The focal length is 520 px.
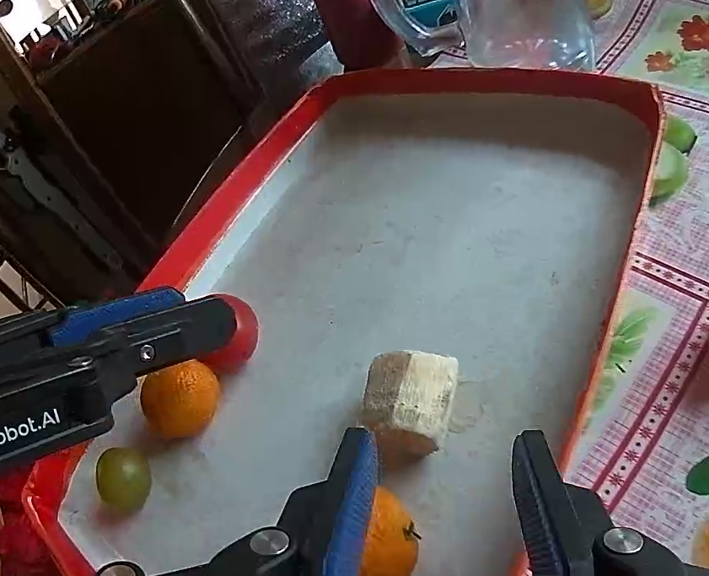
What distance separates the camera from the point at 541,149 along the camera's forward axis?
0.776ft

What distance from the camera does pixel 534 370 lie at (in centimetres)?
17.0

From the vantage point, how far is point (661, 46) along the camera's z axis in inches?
10.42

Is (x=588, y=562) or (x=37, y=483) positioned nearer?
(x=588, y=562)

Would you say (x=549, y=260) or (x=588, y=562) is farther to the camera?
(x=549, y=260)

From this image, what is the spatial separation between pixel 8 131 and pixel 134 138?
30.4 centimetres

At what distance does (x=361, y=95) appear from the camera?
1.019ft

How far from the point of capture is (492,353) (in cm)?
18.1

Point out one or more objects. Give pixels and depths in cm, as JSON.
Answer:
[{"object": "pale beige cut chunk", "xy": [411, 401], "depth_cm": 15.3}]

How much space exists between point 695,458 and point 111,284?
1.23 meters

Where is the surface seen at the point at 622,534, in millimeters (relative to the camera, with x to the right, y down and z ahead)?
(43, 41, 71)

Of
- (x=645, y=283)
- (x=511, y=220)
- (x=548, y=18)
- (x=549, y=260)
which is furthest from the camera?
(x=548, y=18)

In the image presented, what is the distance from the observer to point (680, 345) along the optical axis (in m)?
0.15

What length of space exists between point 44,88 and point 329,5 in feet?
2.65

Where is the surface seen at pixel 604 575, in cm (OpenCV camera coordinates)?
(3.8, 4.6, 6.6)

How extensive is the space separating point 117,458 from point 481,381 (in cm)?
14.9

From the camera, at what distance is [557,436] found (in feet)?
0.50

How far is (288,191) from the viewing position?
0.30 metres
